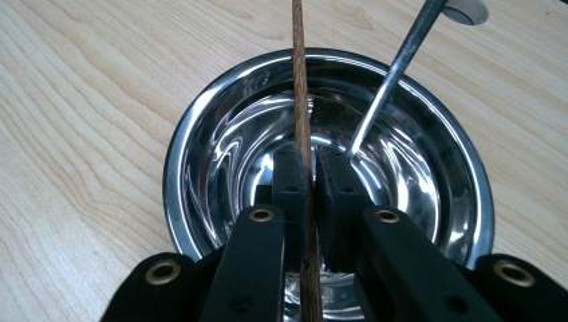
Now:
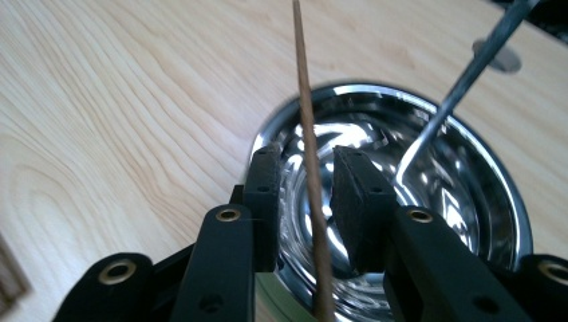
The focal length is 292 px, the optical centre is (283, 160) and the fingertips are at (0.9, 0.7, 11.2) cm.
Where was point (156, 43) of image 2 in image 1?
[78, 30]
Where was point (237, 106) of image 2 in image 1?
[175, 92]
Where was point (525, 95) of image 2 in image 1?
[493, 47]
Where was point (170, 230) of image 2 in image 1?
[105, 240]
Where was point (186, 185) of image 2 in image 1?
[121, 187]
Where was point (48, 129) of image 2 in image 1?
out of view
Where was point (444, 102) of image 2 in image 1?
[393, 65]
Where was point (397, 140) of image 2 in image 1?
[348, 110]
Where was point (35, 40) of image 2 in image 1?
out of view
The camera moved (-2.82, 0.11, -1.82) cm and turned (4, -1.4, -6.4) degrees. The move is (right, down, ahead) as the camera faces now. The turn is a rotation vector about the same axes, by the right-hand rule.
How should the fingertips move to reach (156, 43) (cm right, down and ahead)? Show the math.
In image 1: (78, 30)
Lens distortion: small
Without the rotation = (78, 30) rotated by (-4, 1.4, 6.4) degrees = (108, 35)
Parallax in x = 108 - 156 = -48 px
Pixels from centre = 108 - 283 = -175 px
Depth = (focal length * move right - pixels from centre * move ahead) / parallax = (292 * (-2.82) - (-175) * (-1.82)) / (-48) = (-823.44 - 318.5) / (-48) = -1141.94 / (-48) = 23.8 cm
Right of the camera: about -10.5 cm
Down from the camera: about -9.6 cm
From the fingertips = (right, down, depth) - fingertips = (-10.5, -9.6, 23.8) - (0.9, 0.7, 11.2) = (-11.4, -10.3, 12.6) cm
Would closing now pinch that exact spot? no
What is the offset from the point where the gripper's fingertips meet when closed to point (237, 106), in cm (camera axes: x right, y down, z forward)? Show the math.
In image 1: (175, 92)
Lens distortion: small
Without the rotation = (175, 92) rotated by (-4, 1.4, 6.4) degrees = (191, 103)
Parallax in x = 191 - 237 = -46 px
Pixels from centre = 191 - 283 = -92 px
Depth = (focal length * move right - pixels from centre * move ahead) / parallax = (292 * (-2.82) - (-92) * (-1.82)) / (-46) = (-823.44 - 167.44) / (-46) = -990.88 / (-46) = 21.5 cm
Right of the camera = (x - centre x) * depth / focal length = (237 - 283) * 21.5 / 292 = -3.4 cm
Down from the camera = (y - centre y) * depth / focal length = (106 - 160) * 21.5 / 292 = -4.0 cm
From the fingertips = (right, down, depth) - fingertips = (-3.4, -4.0, 21.5) - (0.9, 0.7, 11.2) = (-4.3, -4.7, 10.3) cm
Would closing now pinch that exact spot? no
